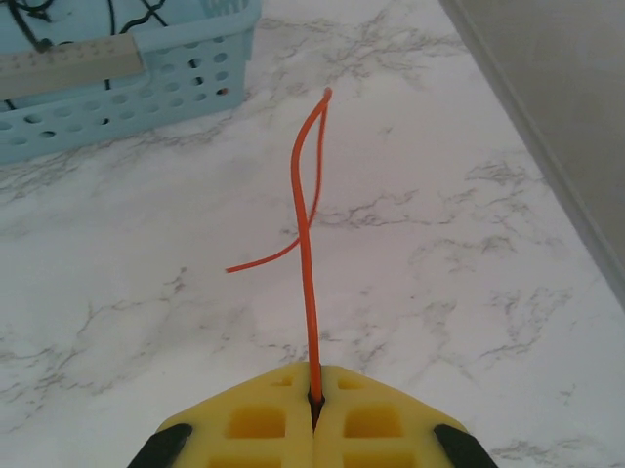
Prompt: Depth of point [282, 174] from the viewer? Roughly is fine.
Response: 0.26 m, roughly.

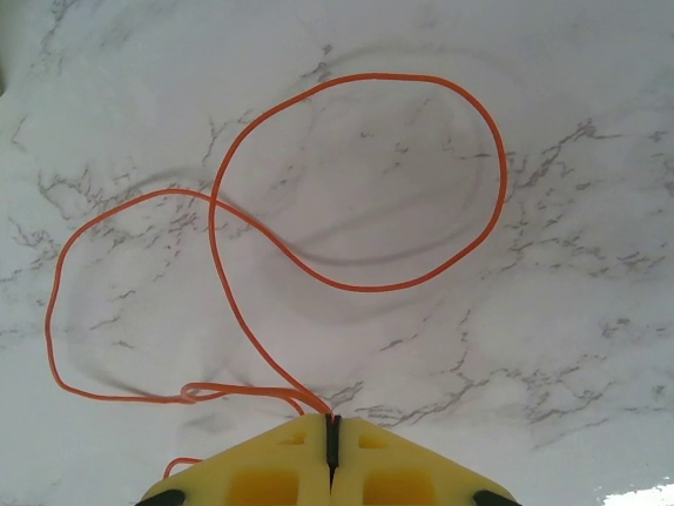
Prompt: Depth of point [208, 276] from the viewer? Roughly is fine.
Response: 0.18 m, roughly.

